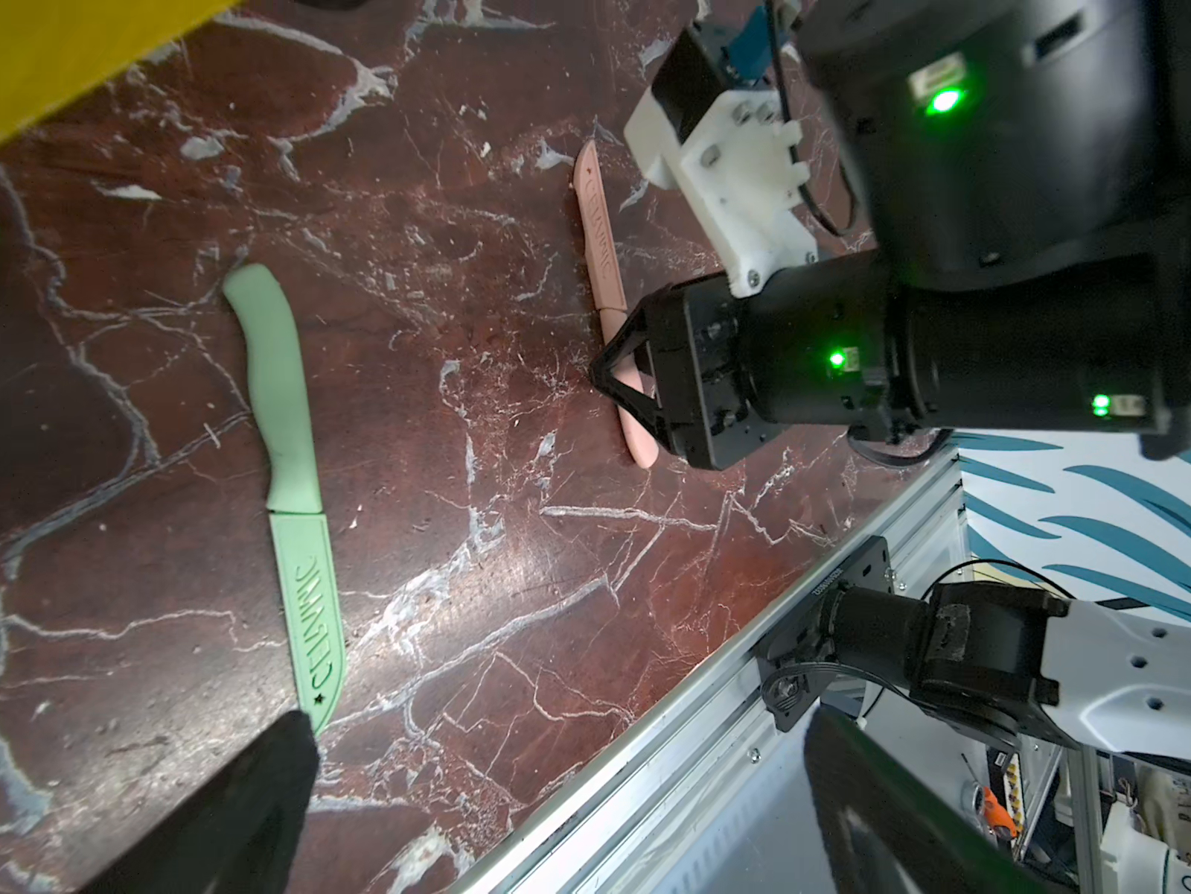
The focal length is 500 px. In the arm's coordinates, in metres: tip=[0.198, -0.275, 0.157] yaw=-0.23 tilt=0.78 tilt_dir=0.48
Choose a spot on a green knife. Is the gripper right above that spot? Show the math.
Green knife: pixel (292, 435)
Going straight down, the gripper lands at: (354, 575)
Gap right in the picture ≈ -0.025 m
Gap up in the picture ≈ 0.055 m
Picture right, in the arm's axes = (cos(yaw), sin(yaw)) = (cos(-0.23), sin(-0.23)) = (0.974, -0.228)
Picture up, in the arm's axes = (-sin(yaw), cos(yaw)) = (0.228, 0.974)
Move = gap right × picture right + gap up × picture up = -0.025 × (0.974, -0.228) + 0.055 × (0.228, 0.974) = (-0.012, 0.059) m
Goal = tip + move = (0.198, -0.275) + (-0.012, 0.059) = (0.186, -0.216) m
Length of the move = √((-0.012)² + 0.059²) = 0.060 m
Lined up (within 0.02 m)? 0.060 ≥ 0.02, so no
